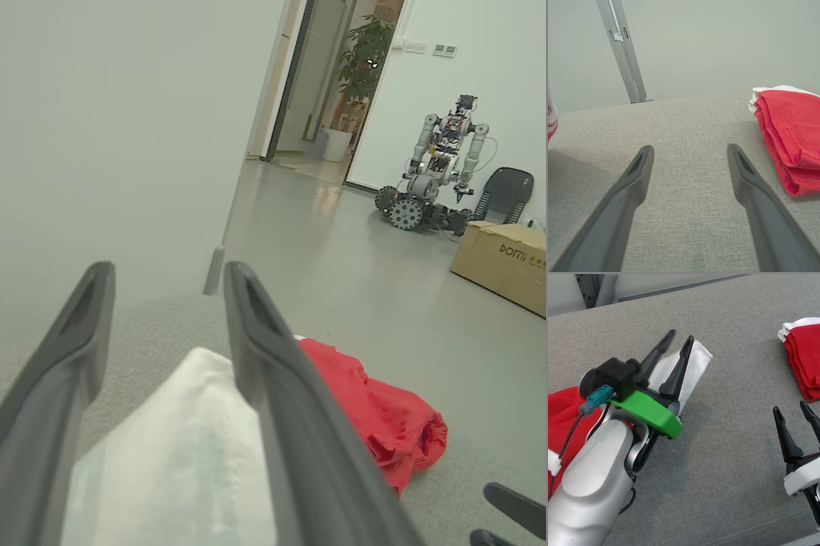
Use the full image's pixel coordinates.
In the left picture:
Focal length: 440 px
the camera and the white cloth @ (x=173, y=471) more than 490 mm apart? no
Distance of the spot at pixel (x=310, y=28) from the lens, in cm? Around 391.2 cm.
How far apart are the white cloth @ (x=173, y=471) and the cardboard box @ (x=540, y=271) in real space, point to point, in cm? Looks like 244.3 cm.
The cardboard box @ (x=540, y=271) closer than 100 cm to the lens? no
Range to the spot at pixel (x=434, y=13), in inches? It's about 133.0 in away.
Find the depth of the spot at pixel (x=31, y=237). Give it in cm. Close to 66.6 cm.
